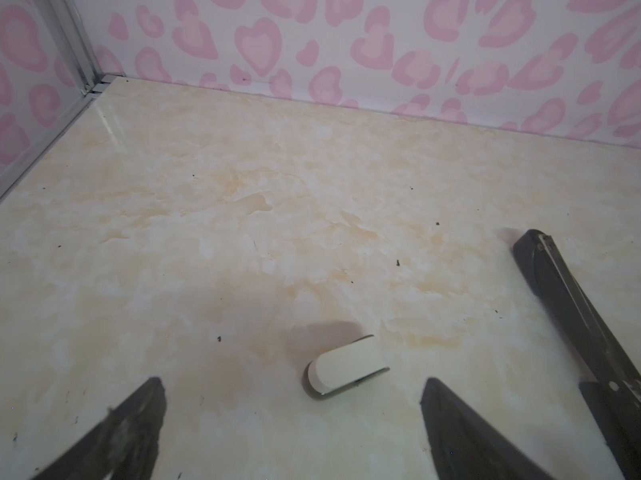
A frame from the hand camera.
i need the depth for pixel (240, 345)
I need it in centimetres.
=> 22.0
i need the depth for pixel (594, 437)
I need it in centimetres.
=> 23.7
i need the depth for pixel (575, 375)
I need it in centimetres.
=> 26.2
